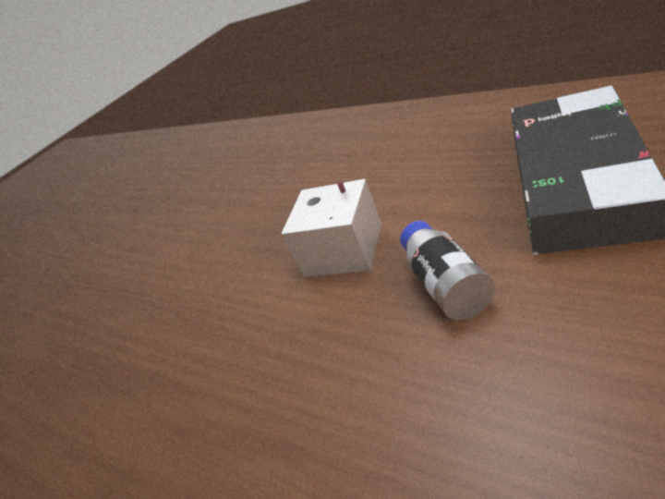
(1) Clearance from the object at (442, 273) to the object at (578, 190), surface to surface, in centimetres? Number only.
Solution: 5.0
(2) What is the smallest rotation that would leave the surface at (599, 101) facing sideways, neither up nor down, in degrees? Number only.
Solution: 90
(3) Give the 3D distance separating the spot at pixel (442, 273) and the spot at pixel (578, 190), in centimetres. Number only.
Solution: 12.7
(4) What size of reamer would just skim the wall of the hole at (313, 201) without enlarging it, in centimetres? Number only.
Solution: 1.5
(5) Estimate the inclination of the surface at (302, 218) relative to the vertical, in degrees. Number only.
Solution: 90
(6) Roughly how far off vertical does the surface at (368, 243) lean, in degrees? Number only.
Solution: 0
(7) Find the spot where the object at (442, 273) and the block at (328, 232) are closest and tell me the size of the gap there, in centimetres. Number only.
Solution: 3.4
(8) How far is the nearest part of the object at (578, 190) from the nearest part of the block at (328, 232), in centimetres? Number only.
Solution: 13.8
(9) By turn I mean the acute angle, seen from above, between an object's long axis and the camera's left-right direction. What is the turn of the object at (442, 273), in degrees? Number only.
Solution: 72
